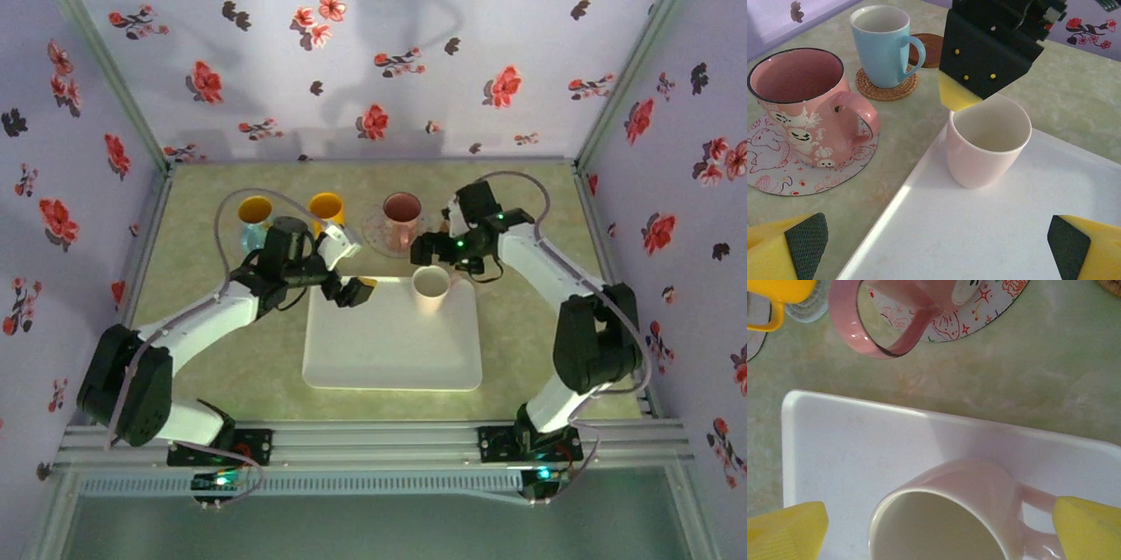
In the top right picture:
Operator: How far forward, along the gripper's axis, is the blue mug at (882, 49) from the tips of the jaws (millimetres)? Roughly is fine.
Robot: approximately 267 millimeters
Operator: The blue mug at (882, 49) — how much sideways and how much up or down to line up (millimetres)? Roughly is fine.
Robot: left by 77 millimeters and up by 27 millimeters
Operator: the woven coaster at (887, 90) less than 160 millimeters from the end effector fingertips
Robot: no
